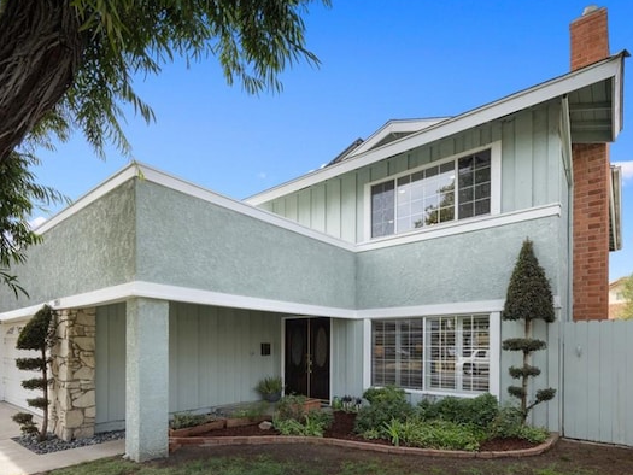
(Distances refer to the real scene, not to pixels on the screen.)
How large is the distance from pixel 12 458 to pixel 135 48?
22.6 feet

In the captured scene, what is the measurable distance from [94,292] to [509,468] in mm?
7180

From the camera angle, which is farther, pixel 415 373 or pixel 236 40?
pixel 415 373

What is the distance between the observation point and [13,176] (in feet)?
16.7

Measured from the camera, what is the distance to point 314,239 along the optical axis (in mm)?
10259

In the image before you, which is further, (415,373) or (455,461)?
(415,373)

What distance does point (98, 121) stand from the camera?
17.7 feet

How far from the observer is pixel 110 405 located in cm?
899

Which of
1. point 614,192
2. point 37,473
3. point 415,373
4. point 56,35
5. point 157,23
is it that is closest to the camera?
point 56,35

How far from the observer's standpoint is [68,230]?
28.4 ft

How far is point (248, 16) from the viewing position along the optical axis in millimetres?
4514

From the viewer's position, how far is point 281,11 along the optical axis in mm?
4497

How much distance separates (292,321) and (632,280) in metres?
13.6

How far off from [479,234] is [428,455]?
15.4ft

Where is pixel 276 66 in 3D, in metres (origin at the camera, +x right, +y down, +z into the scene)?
(-0.45, -1.93, 4.91)

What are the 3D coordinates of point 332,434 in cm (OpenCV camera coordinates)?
(30, 373, 812)

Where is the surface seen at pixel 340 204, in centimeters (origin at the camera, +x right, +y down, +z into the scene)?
(68, -93, 1217)

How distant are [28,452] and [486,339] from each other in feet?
29.0

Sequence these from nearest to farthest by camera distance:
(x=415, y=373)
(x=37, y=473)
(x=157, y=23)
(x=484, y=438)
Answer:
(x=157, y=23)
(x=37, y=473)
(x=484, y=438)
(x=415, y=373)

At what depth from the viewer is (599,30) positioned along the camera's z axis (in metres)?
10.6

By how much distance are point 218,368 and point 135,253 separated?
5.23 m

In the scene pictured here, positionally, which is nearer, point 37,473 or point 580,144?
point 37,473

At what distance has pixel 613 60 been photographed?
787cm
